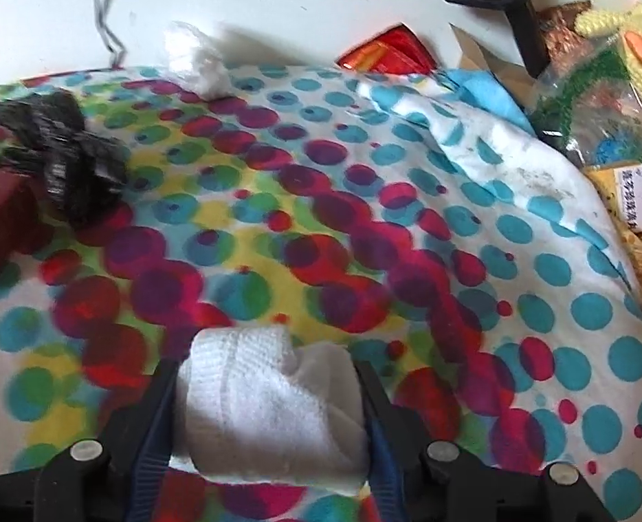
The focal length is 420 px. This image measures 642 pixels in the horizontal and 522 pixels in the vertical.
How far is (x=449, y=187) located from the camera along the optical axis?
25.8 centimetres

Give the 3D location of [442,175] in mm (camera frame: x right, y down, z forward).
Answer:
(80, -55, 264)

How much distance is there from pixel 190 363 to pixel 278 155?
179 mm

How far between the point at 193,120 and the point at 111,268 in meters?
0.14

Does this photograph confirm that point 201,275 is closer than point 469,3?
Yes

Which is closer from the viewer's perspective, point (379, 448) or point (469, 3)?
point (379, 448)

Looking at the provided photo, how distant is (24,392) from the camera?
13.3 centimetres

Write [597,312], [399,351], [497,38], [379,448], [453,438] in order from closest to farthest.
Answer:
[379,448] → [453,438] → [399,351] → [597,312] → [497,38]

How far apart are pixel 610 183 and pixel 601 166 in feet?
0.07

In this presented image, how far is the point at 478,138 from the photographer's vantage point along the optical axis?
260 mm

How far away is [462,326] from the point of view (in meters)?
0.19

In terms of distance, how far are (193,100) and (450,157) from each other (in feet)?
0.63

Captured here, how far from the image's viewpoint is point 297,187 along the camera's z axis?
0.23 m

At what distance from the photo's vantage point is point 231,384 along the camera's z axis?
0.309 ft

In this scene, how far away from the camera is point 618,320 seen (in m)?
0.19

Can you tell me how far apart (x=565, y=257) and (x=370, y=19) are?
262mm

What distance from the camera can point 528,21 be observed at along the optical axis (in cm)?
29.2

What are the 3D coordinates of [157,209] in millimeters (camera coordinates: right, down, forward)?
(-86, -28, 211)

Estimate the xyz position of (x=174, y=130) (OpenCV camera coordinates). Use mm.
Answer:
(-97, -89, 264)

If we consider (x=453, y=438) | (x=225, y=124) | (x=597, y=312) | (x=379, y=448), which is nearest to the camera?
(x=379, y=448)

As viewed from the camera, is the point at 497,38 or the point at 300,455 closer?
the point at 300,455

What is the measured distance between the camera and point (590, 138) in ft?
0.96

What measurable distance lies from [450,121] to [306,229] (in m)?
0.13
